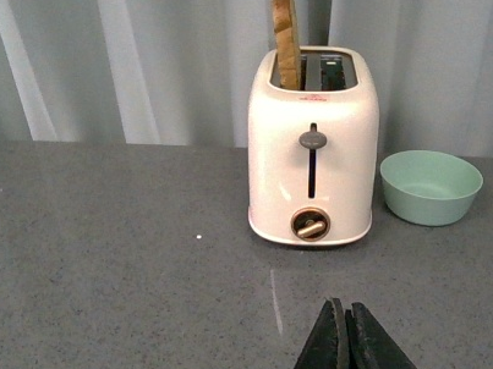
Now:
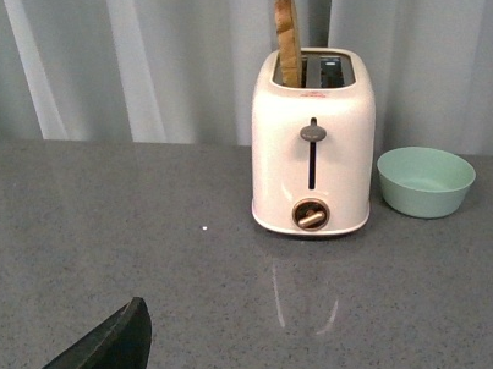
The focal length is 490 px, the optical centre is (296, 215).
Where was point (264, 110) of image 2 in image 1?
[262, 114]
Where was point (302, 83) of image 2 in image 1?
[302, 84]
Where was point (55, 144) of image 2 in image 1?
[45, 146]
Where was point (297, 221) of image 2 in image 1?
[296, 231]
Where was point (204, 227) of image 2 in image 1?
[199, 236]
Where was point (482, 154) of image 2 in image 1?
[489, 156]
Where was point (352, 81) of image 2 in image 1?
[354, 82]
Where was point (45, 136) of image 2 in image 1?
[35, 137]
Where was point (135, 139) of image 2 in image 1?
[128, 141]
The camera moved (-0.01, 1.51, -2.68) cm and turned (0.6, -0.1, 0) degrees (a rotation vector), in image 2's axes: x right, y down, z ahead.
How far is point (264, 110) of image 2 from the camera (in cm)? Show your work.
Same point in image 1: (262, 114)
Lens distortion: small
Without the rotation = (262, 114) rotated by (-0.6, 0.1, 0) degrees = (263, 119)
Disparity in y = 119 - 110 = 9 px, too small to triangulate
Estimated depth ≈ 47.6 cm
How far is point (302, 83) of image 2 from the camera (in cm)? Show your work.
Same point in image 1: (302, 84)
Lens distortion: small
Without the rotation = (302, 84) rotated by (-0.6, 0.1, 0) degrees = (303, 89)
Disparity in y = 89 - 83 = 6 px, too small to triangulate
Estimated depth ≈ 54.2 cm
